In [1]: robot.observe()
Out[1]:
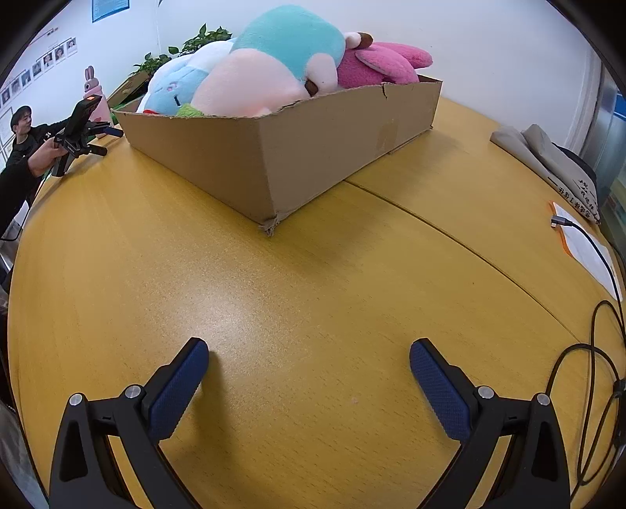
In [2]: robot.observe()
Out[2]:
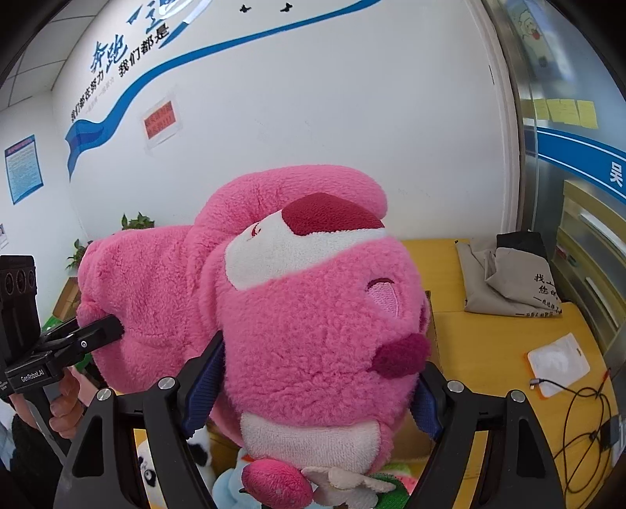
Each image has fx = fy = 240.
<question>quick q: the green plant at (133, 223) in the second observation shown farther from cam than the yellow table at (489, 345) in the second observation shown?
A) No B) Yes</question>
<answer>B)</answer>
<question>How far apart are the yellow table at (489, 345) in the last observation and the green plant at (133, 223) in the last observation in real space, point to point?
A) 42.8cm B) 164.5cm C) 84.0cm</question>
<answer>B)</answer>
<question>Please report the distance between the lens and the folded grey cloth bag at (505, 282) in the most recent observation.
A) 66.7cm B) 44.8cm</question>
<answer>B)</answer>
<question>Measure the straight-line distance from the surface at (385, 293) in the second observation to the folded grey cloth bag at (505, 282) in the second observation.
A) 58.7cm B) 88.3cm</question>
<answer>A)</answer>
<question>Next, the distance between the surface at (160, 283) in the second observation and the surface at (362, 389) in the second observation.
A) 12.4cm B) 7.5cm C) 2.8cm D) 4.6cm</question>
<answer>A)</answer>
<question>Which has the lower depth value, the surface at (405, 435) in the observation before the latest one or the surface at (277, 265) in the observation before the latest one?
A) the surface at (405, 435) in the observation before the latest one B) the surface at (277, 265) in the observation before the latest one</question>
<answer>A)</answer>
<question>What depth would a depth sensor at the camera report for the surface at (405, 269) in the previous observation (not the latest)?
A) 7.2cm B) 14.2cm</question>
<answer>B)</answer>
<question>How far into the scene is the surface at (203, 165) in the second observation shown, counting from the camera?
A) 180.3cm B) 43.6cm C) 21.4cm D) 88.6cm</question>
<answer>D)</answer>
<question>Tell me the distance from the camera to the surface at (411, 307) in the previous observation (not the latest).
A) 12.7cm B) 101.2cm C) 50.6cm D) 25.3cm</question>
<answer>A)</answer>
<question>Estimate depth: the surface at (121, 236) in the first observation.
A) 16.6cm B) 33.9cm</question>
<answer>A)</answer>
